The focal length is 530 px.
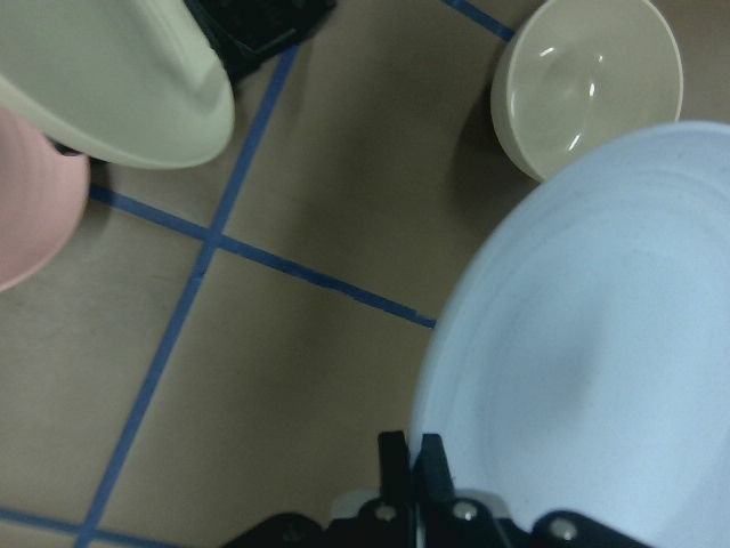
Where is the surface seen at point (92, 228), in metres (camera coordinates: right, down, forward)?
(-0.190, -0.033, 0.365)

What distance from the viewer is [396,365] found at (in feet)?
1.470

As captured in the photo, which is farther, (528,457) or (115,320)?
(115,320)

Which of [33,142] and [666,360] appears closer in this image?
[666,360]

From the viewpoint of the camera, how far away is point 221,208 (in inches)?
15.22

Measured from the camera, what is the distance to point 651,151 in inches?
6.55

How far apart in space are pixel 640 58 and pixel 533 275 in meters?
0.324

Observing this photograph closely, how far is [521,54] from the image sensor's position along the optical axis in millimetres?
415

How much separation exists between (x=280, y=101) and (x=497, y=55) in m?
0.180

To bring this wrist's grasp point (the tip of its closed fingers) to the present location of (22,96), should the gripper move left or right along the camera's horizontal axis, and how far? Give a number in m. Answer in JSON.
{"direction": "left", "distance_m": 0.140}

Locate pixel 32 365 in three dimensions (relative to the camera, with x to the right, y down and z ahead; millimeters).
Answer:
(-234, 63, 368)

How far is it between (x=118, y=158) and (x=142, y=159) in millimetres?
10

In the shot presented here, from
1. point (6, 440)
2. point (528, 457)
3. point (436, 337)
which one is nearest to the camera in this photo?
point (436, 337)

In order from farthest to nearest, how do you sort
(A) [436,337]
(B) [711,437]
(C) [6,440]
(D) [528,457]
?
1. (C) [6,440]
2. (B) [711,437]
3. (D) [528,457]
4. (A) [436,337]

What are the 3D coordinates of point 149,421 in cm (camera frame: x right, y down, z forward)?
(-16.4, 10.9, 39.7)

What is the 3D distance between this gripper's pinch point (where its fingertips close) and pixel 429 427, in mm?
13

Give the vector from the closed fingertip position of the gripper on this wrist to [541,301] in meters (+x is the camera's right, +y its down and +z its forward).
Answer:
(0.047, -0.049, 0.022)

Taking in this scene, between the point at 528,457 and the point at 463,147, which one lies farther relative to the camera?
the point at 463,147

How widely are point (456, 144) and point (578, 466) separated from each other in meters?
0.288

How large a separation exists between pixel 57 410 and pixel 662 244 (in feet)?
1.287

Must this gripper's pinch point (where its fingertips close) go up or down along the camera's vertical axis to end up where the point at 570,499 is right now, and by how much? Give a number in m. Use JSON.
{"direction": "down", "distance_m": 0.030}

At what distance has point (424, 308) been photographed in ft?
1.465

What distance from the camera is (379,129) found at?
40.9cm

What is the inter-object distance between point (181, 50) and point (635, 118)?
0.346 m

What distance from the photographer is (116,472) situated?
0.396 metres

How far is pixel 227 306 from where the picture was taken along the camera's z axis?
40.0cm

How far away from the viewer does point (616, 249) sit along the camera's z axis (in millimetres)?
184
